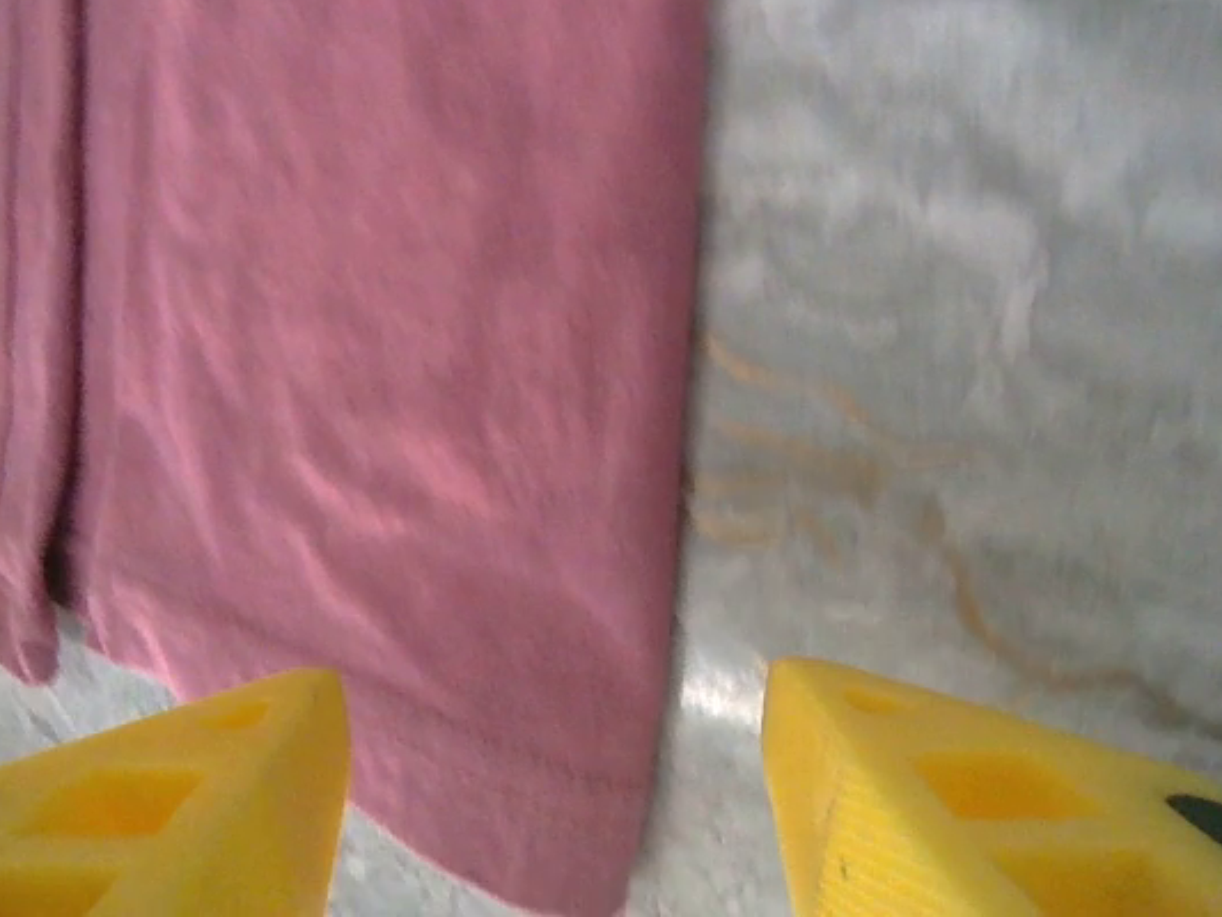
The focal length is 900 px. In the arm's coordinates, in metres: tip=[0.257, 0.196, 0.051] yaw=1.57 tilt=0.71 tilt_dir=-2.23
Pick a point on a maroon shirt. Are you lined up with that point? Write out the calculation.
Maroon shirt: pixel (361, 276)
Where the gripper would land if it went straight down: (697, 618)
Gap right in the picture ≈ -0.058 m
Gap up in the picture ≈ 0.050 m
Picture right, in the arm's axes = (cos(yaw), sin(yaw)) = (cos(1.57), sin(1.57)) = (0.001, 1.000)
Picture up, in the arm's axes = (-sin(yaw), cos(yaw)) = (-1.000, 0.001)
Move = gap right × picture right + gap up × picture up = -0.058 × (0.001, 1.000) + 0.050 × (-1.000, 0.001) = (-0.050, -0.058) m
Target = tip + move = (0.257, 0.196) + (-0.050, -0.058) = (0.207, 0.138) m
Length of the move = √((-0.050)² + (-0.058)²) = 0.077 m
Lined up (within 0.02 m)? 0.077 ≥ 0.02, so no
